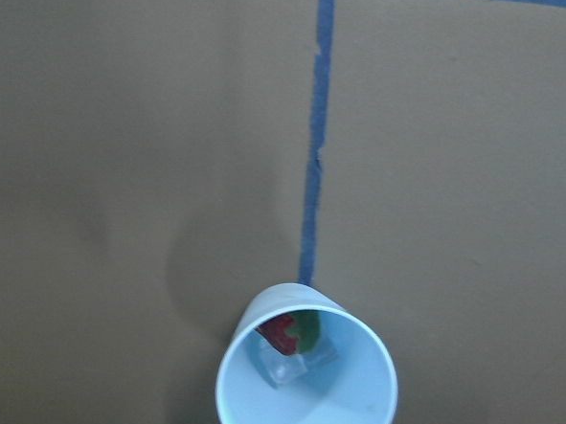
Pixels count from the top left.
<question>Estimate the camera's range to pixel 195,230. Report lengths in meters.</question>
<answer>0.264 meters</answer>
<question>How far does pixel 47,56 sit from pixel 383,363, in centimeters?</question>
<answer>24.2 centimeters</answer>
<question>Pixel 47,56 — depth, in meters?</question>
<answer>0.250 meters</answer>
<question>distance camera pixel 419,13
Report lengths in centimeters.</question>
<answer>26.4 centimeters</answer>
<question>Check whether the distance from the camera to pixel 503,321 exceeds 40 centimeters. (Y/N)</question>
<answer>N</answer>
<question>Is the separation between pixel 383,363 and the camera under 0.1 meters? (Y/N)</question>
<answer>N</answer>
